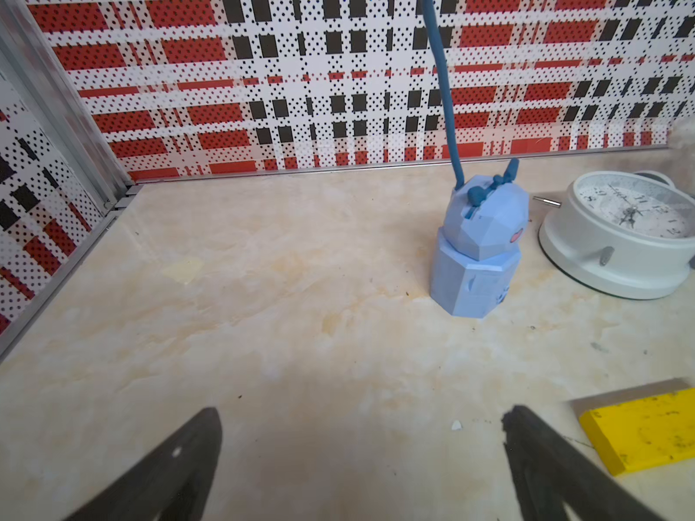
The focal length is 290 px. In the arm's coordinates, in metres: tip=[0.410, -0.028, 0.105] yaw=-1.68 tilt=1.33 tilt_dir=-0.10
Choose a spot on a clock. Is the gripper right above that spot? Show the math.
Clock: pixel (625, 232)
Where the gripper would land: (370, 501)
Offset right in the image: about 0.198 m
Offset up in the image: about 0.141 m
Image right, in the arm's axes = (cos(yaw), sin(yaw)) = (cos(-1.68), sin(-1.68)) = (-0.109, -0.994)
Image up, in the arm's axes = (-sin(yaw), cos(yaw)) = (0.994, -0.109)
Move = offset right * image right + offset up * image up = 0.198 * (-0.109, -0.994) + 0.141 * (0.994, -0.109) = (0.119, -0.212) m
Goal = tip + move = (0.410, -0.028) + (0.119, -0.212) = (0.529, -0.240) m
Distance to move = sqrt(0.119^2 + (-0.212)^2) = 0.243 m
Lined up (within 0.02 m)? 0.243 >= 0.02, so no
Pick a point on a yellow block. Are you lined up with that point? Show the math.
Yellow block: pixel (663, 429)
Where the gripper would land: (370, 501)
Offset right in the image: about 0.164 m
Offset up in the image: about 0.027 m
Image right, in the arm's axes = (cos(yaw), sin(yaw)) = (cos(-1.68), sin(-1.68)) = (-0.109, -0.994)
Image up, in the arm's axes = (-sin(yaw), cos(yaw)) = (0.994, -0.109)
Move = offset right * image right + offset up * image up = 0.164 * (-0.109, -0.994) + 0.027 * (0.994, -0.109) = (0.009, -0.166) m
Goal = tip + move = (0.410, -0.028) + (0.009, -0.166) = (0.419, -0.194) m
Distance to move = sqrt(0.009^2 + (-0.166)^2) = 0.166 m
Lined up (within 0.02 m)? 0.166 >= 0.02, so no
